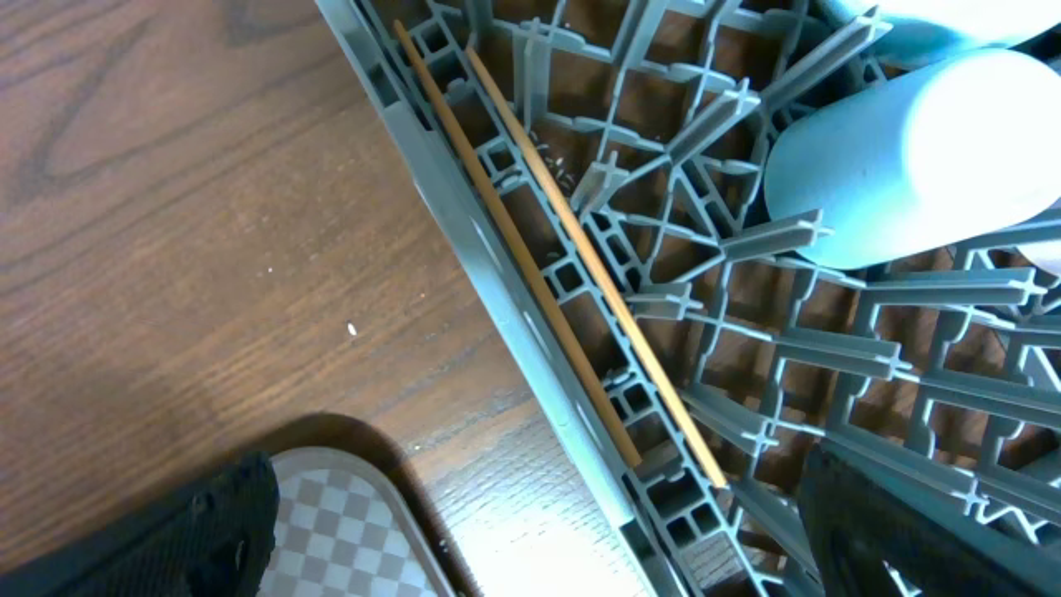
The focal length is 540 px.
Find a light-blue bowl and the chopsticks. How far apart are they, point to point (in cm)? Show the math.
Light-blue bowl: pixel (912, 150), depth ≈ 17.0 cm
Chopsticks: pixel (584, 246), depth ≈ 25.3 cm
Gap across the image ≈ 9.9 cm
Depth gap = 25.3 - 17.0 = 8.3 cm
Straight-line distance = sqrt(gap across the image^2 + depth gap^2) = sqrt(9.9^2 + 8.3^2) = 12.9 cm
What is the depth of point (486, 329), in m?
0.278
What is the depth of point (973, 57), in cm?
17.2
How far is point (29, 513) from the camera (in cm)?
27.9
